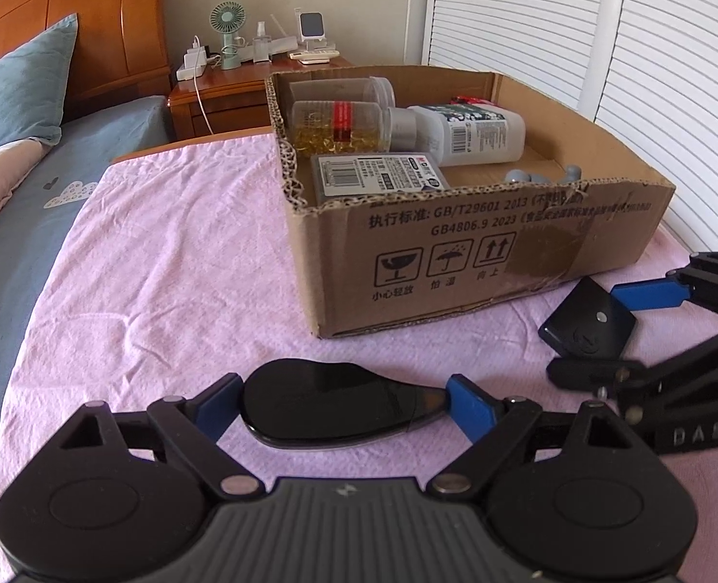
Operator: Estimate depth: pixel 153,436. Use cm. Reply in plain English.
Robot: Pixel 153,436 lies at roughly 8.0 cm from the camera.
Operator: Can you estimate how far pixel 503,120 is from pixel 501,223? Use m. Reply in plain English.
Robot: The distance of pixel 501,223 from pixel 503,120 is about 0.151 m.
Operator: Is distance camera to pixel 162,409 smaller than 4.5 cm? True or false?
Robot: false
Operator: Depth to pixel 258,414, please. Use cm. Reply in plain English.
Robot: The camera sees pixel 258,414 at a depth of 13.3 cm.
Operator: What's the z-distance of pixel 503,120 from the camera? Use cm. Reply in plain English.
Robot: Pixel 503,120 is at a depth of 24.3 cm.
